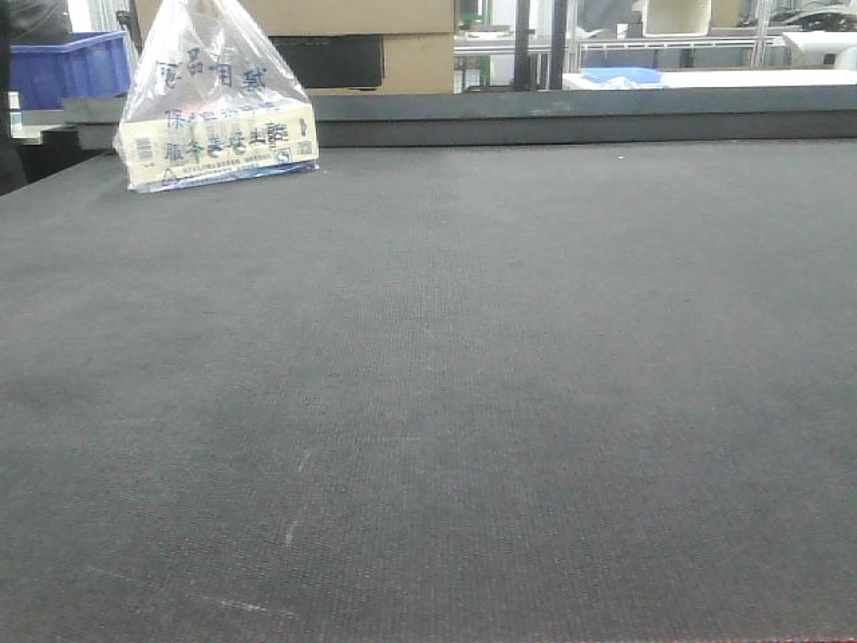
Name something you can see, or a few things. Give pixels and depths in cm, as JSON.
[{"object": "black vertical poles", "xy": [521, 34], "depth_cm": 203.4}, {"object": "clear printed plastic bag", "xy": [205, 111], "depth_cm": 81.7}, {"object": "blue plastic bin on left", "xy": [39, 73], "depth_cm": 168.6}, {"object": "dark grey raised ledge", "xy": [592, 114], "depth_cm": 100.9}]
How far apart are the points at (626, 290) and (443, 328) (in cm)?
15.6
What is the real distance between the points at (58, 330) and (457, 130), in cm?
72.7
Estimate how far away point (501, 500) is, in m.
0.282
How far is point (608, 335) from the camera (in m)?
0.428
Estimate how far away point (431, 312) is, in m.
0.468
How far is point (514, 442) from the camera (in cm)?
32.2
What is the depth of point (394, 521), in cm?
27.2
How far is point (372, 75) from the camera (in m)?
1.041
